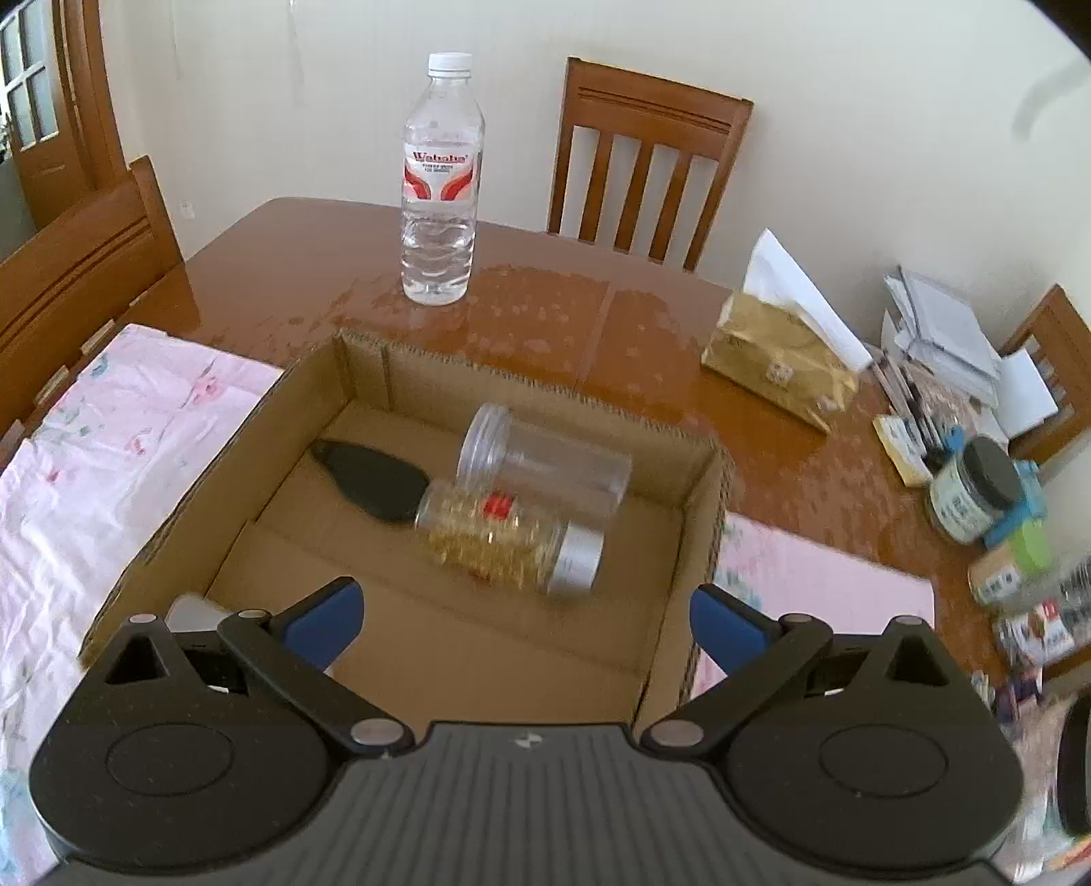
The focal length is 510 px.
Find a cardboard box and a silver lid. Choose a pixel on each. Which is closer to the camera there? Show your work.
Cardboard box: at (263, 530), depth ≈ 26.5 cm
Silver lid: at (581, 546), depth ≈ 24.1 cm
Comparison: 24.1 < 26.5
Answer: silver lid
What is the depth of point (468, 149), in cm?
31.7
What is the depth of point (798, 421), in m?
0.389
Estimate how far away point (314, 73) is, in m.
0.911
